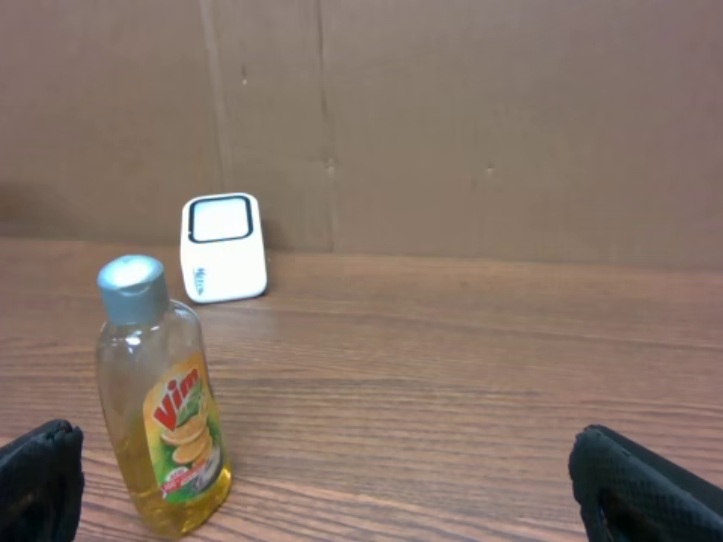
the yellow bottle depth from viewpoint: 25.1 centimetres
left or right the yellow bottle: left
